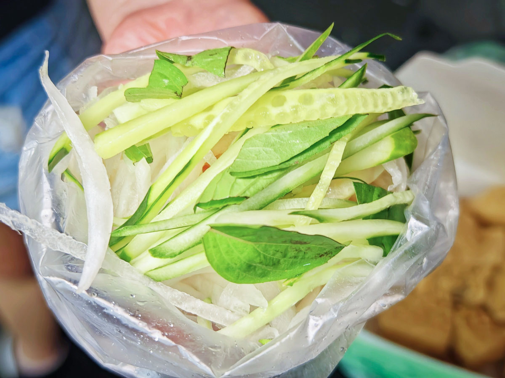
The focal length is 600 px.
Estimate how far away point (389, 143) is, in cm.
16.1
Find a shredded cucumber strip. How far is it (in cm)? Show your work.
Location: (290, 182)
Edge pixels: (139, 253), (411, 134)
Size in the image = √((411 − 139)² + (253 − 134)²) = 297 px
Actual size ≈ 7.8 cm
Depth = focal length × actual size / size in the image = 600 × 7.8 / 297 = 15.8 cm
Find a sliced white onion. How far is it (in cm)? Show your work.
Location: (89, 182)
Edge pixels: (47, 53), (97, 272)
Size in the image = √((97 − 47)² + (272 − 53)²) = 225 px
Actual size ≈ 5.9 cm
Depth = focal length × actual size / size in the image = 600 × 5.9 / 225 = 15.7 cm
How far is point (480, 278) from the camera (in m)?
0.28
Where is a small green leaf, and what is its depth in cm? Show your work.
Location: (264, 252)
Edge pixels: (205, 252), (338, 252)
Size in the image = 338 − 205 = 133 px
Actual size ≈ 3.2 cm
Depth = focal length × actual size / size in the image = 600 × 3.2 / 133 = 14.4 cm
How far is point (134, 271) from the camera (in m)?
0.15
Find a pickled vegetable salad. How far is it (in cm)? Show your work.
Location: (250, 177)
Edge pixels: (50, 168), (407, 171)
Size in the image = √((407 − 50)² + (171 − 168)²) = 357 px
Actual size ≈ 9.4 cm
Depth = focal length × actual size / size in the image = 600 × 9.4 / 357 = 15.8 cm
